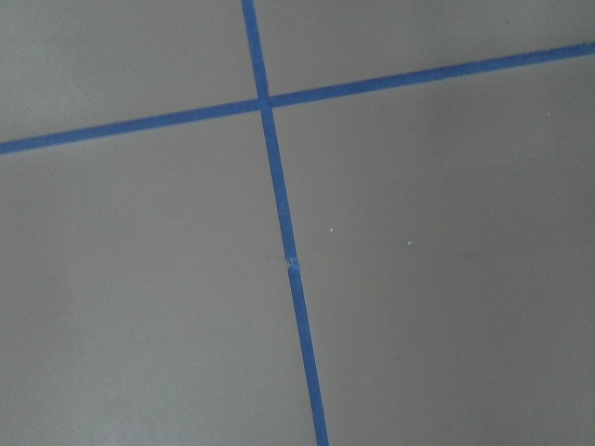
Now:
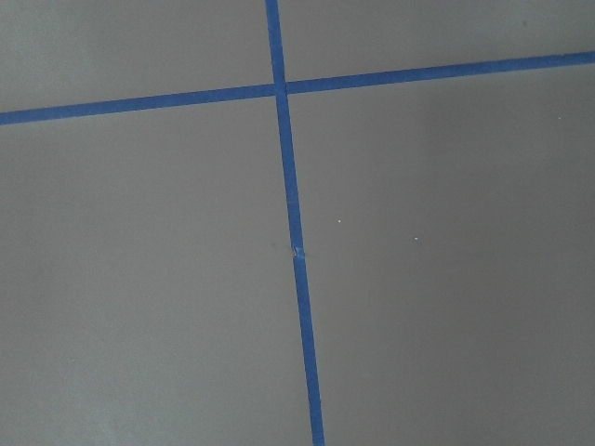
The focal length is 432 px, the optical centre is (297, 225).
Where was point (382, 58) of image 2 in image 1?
[364, 65]
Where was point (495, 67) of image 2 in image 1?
[478, 67]
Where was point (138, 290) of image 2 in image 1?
[138, 309]
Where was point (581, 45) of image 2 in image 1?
[566, 38]
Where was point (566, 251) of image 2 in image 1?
[562, 247]
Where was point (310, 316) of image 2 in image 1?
[307, 325]
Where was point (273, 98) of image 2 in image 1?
[258, 112]
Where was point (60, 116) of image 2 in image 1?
[52, 144]
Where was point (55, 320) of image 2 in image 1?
[60, 341]
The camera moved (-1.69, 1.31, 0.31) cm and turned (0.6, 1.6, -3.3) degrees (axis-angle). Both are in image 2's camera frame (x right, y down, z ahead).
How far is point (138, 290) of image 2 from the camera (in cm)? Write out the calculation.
Same point in image 1: (138, 309)
Lens distortion: small
With the camera's turn undone = (138, 309) rotated by (-0.6, -1.6, 3.3) degrees = (119, 305)
Parallax in x = 119 − 138 = -19 px
Pixels from centre = 119 − 297 = -178 px
Depth = (focal length × move right − pixels from centre × move ahead) / parallax = (432 × (-1.69) − (-178) × 0.31) / (-19) = (-730.08 − (-55.18)) / (-19) = -674.9 / (-19) = 35.5 cm
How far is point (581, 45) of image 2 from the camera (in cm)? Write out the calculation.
Same point in image 1: (566, 38)
Lens distortion: small
With the camera's turn undone = (566, 38) rotated by (-0.6, -1.6, 3.3) degrees = (558, 62)
Parallax in x = 558 − 581 = -23 px
Pixels from centre = 558 − 297 = 261 px
Depth = (focal length × move right − pixels from centre × move ahead) / parallax = (432 × (-1.69) − 261 × 0.31) / (-23) = (-730.08 − 80.91) / (-23) = -810.99 / (-23) = 35.3 cm
